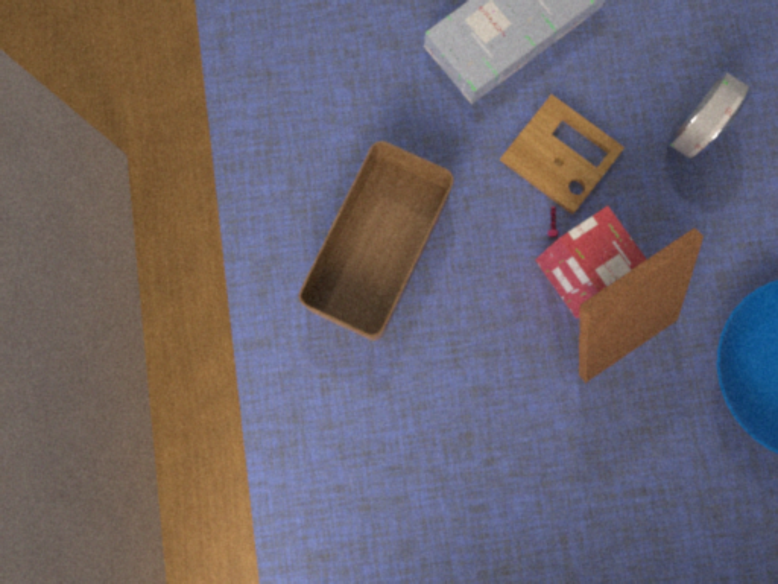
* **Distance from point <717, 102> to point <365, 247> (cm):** 37.4
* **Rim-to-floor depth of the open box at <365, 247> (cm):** 5.4
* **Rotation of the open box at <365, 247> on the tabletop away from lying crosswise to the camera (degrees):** 65
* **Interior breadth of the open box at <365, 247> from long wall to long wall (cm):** 8.6
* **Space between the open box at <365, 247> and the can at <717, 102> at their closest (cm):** 23.0
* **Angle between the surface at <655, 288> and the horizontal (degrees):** 66
